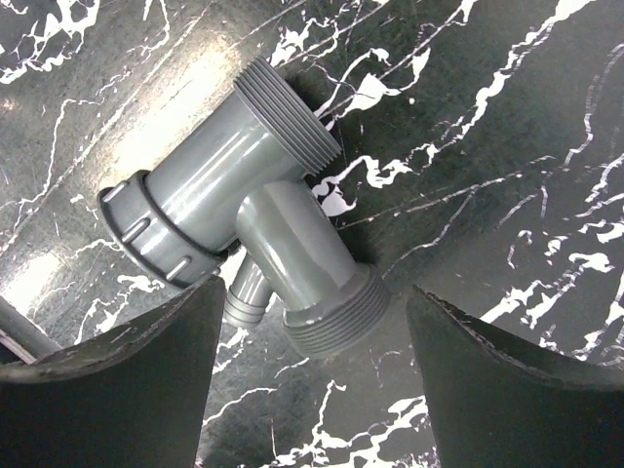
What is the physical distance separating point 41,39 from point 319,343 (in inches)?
8.61

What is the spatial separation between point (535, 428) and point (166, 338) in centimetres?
8.2

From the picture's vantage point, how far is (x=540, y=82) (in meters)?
0.19

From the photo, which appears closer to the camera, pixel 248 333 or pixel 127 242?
pixel 127 242

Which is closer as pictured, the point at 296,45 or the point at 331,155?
the point at 331,155

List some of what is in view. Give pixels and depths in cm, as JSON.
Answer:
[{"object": "T-fitting", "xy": [244, 210], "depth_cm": 17.1}]

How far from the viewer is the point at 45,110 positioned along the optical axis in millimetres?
214

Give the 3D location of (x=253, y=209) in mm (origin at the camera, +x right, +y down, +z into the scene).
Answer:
(-28, -13, 170)

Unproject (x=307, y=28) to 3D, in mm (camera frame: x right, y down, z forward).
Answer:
(-4, -107, 194)

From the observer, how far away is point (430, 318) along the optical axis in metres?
0.11

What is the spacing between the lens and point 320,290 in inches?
6.97

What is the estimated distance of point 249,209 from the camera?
17.0 centimetres

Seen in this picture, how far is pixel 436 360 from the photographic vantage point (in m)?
0.11

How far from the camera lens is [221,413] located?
0.26 m

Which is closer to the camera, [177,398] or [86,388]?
[86,388]

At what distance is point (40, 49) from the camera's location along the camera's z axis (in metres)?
0.21

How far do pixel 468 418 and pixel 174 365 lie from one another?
75 millimetres

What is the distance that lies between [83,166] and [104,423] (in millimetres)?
196
